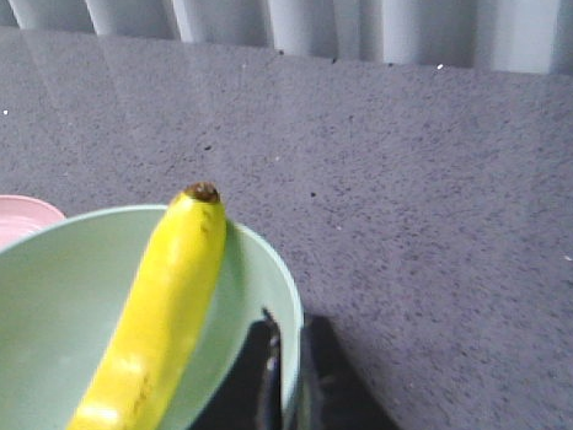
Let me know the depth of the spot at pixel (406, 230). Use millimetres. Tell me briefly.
It's roughly 436mm from the lens.
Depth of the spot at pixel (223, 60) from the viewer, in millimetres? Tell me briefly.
That's 691mm.
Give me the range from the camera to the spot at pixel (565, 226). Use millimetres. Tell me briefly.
419mm, roughly.
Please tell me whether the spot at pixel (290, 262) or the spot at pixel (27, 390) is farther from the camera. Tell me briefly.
The farther one is the spot at pixel (290, 262).
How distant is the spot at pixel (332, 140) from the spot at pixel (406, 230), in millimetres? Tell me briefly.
I get 136mm.
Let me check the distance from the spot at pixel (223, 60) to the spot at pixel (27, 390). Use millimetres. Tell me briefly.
Looks like 461mm.
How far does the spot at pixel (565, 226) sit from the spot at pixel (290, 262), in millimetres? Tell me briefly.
Around 190mm.
